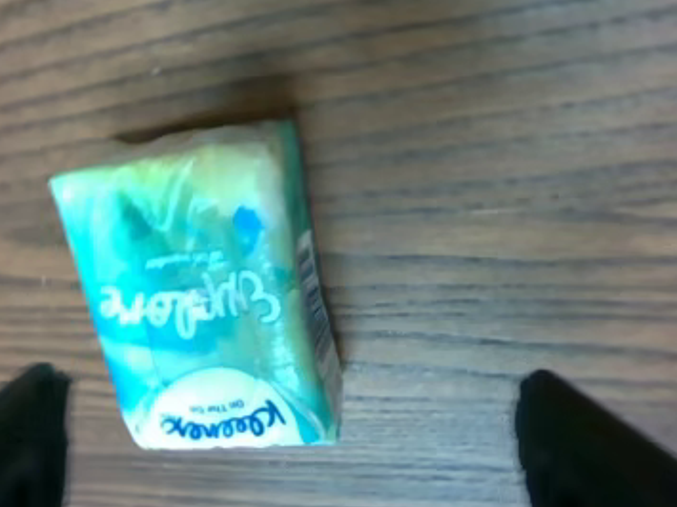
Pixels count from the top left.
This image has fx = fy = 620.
Tool tip moves 2.9cm along its heading. Still short of the teal packet at (185, 216) afterwards?
A) Yes B) No
A
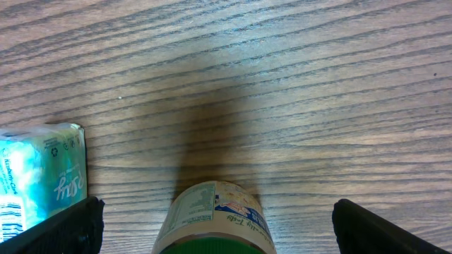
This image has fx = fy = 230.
Tool tip moves 2cm along its heading. Still short of the jar at (215, 223) afterwards?
A) Yes B) No
B
